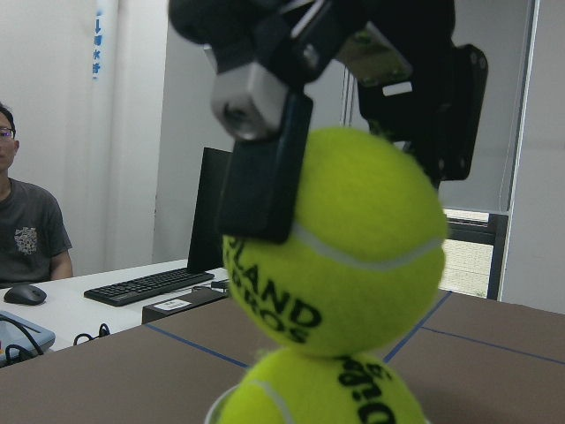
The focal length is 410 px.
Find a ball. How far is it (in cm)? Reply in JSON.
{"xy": [351, 278], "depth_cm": 10.5}
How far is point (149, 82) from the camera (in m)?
2.326
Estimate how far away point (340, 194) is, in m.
0.109
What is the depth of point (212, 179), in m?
1.023
